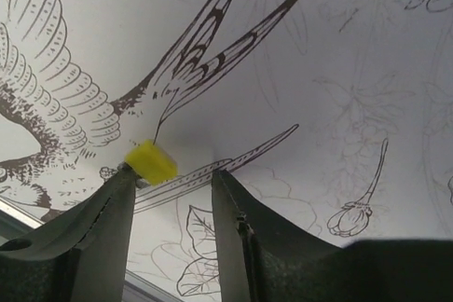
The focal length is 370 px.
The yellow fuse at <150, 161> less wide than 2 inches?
Yes.
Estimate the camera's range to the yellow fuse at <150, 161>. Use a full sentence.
Relative to the camera, the yellow fuse at <150, 161> sits at a depth of 0.142 meters.
